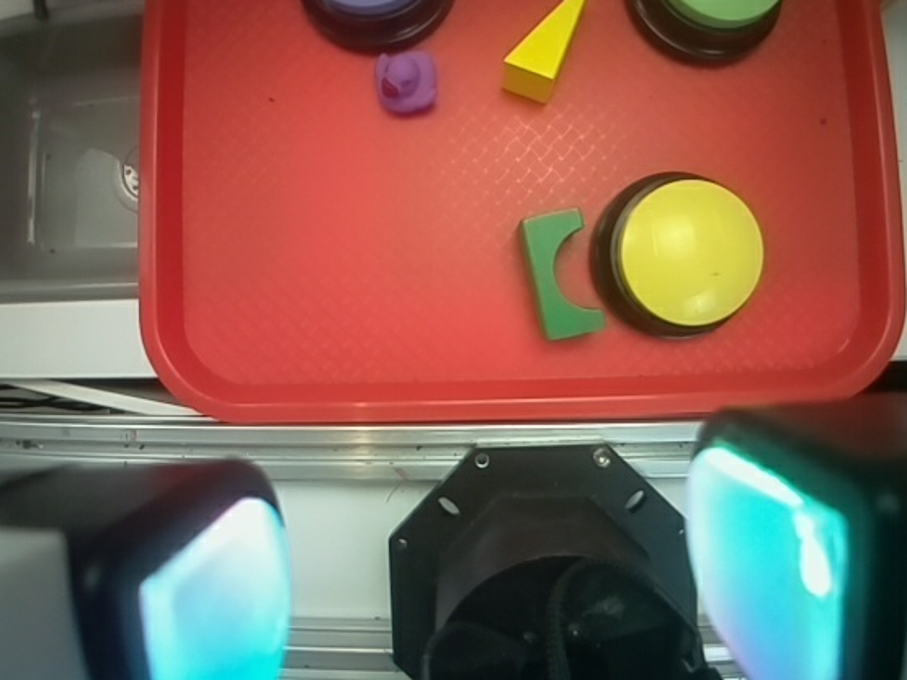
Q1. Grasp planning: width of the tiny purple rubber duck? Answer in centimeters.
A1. Looks like 3.0 centimetres.

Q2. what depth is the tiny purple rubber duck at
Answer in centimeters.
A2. Depth: 26.7 centimetres.

